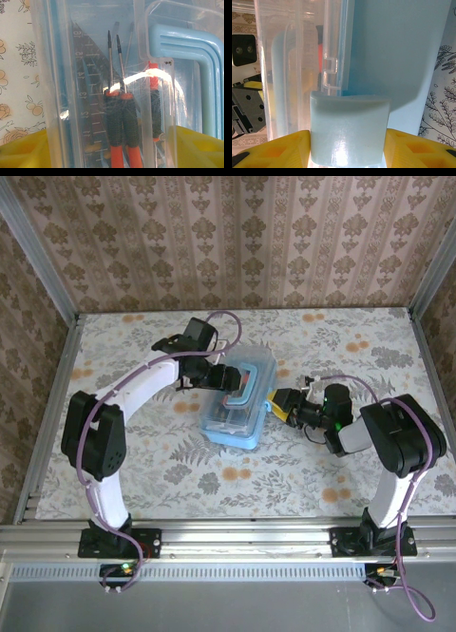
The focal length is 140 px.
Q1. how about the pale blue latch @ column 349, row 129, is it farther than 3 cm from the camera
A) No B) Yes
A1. B)

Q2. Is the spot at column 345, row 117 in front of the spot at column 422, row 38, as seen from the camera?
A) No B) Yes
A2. B)

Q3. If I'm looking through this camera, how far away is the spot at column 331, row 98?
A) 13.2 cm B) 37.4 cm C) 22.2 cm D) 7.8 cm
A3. D)

